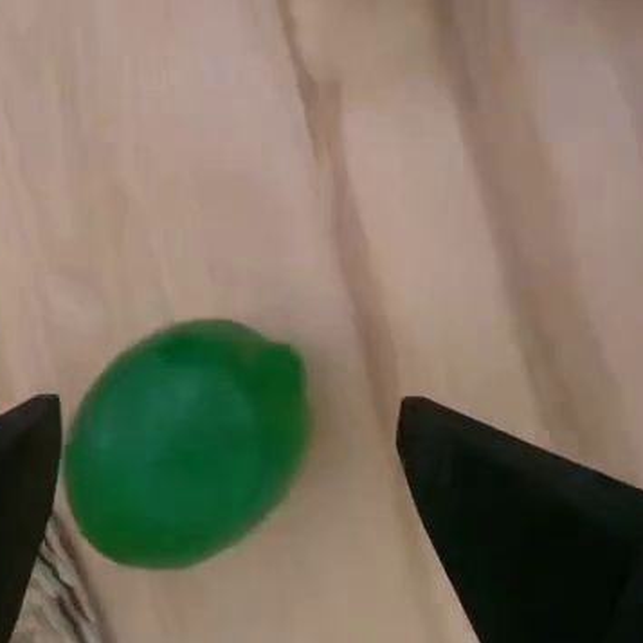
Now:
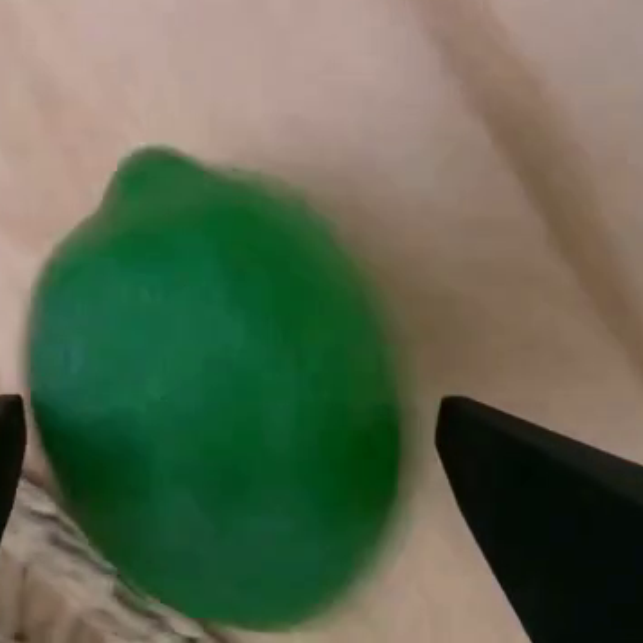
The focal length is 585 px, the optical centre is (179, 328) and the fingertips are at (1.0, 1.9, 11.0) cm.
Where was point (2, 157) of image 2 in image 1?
[74, 227]
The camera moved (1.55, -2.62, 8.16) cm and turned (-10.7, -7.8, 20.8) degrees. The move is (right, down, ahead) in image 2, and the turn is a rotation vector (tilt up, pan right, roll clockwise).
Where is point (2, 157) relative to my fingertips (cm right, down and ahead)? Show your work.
Same point in image 1: (74, 227)
Lens distortion: small
With the camera's turn undone = (74, 227) rotated by (10.7, 7.8, -20.8) degrees = (101, 146)
Parallax in x = 101 - 2 = 99 px
Pixels from centre = 101 - 179 = -78 px
Depth = (focal length · move right - pixels from centre · move ahead) / parallax = (585 · 1.55 - (-78) · 8.16) / 99 = (906.75 - (-636.48)) / 99 = 1543.23 / 99 = 15.6 cm
Right of the camera = (x - centre x) · depth / focal length = (2 - 179) · 15.6 / 585 = -4.7 cm
Down from the camera = (y - centre y) · depth / focal length = (157 - 328) · 15.6 / 585 = -4.6 cm
Offset = (right, down, depth) - fingertips = (-4.7, -4.6, 15.6) - (1.0, 1.9, 11.0) = (-5.7, -6.5, 4.6) cm
Is that point where the fingertips would close? no
